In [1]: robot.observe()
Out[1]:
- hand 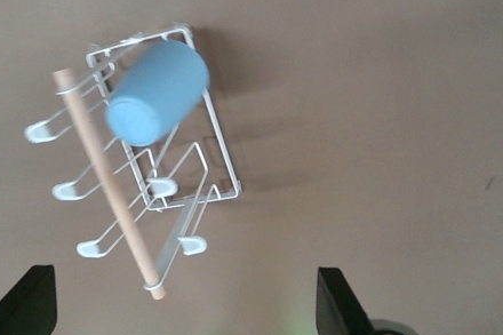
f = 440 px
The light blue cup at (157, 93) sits 39.5cm from the camera.
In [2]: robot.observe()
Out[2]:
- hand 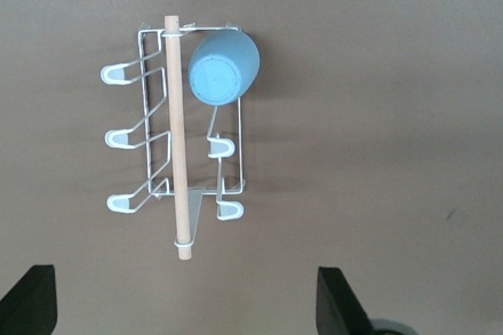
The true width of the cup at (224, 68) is 6.7cm.
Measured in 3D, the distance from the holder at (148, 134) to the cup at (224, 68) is 22.1cm.
